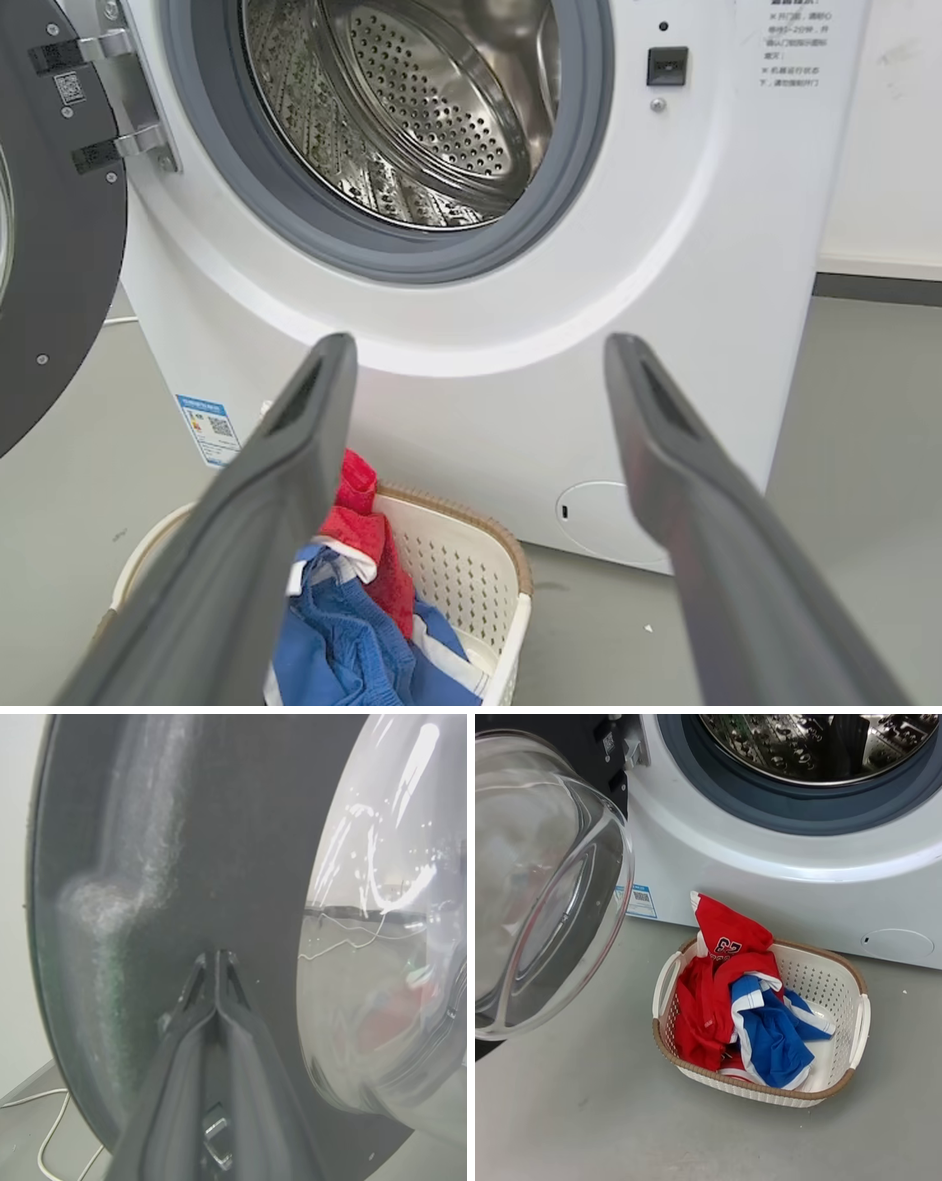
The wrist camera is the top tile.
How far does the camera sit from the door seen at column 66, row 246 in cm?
49 centimeters

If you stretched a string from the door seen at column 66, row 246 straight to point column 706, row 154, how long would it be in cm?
48 centimeters

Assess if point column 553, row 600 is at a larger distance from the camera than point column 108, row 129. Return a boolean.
True

